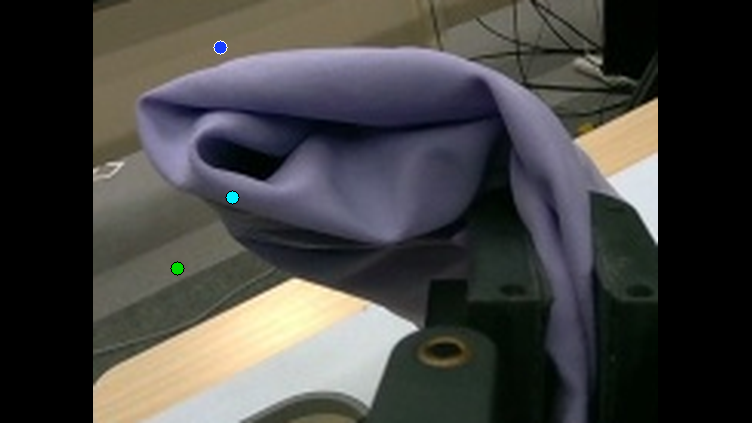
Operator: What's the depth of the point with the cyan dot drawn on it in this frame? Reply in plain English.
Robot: From the viewpoint of this photo, the point with the cyan dot drawn on it is 10 centimeters away.
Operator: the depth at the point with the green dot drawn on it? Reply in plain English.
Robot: The point with the green dot drawn on it lies at roughly 184 centimeters from the camera.
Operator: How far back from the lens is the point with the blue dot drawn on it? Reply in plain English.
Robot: From the lens, the point with the blue dot drawn on it is about 163 centimeters away.
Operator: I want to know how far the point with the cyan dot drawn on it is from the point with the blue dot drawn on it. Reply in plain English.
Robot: The distance separating the point with the cyan dot drawn on it and the point with the blue dot drawn on it is roughly 160 centimeters.
